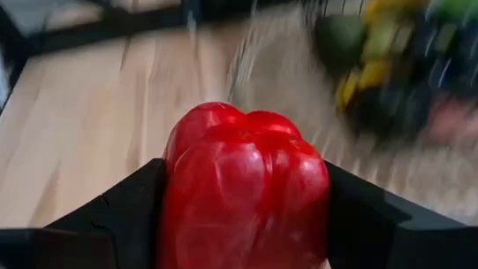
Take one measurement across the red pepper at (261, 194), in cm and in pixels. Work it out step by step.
Real size: about 4.6 cm
Edges: (166, 189), (326, 198)
Size in pixels = sqrt((326 - 166)^2 + (198 - 189)^2) = 160 px
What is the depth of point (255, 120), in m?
0.099
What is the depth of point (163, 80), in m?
0.418
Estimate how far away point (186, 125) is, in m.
0.100
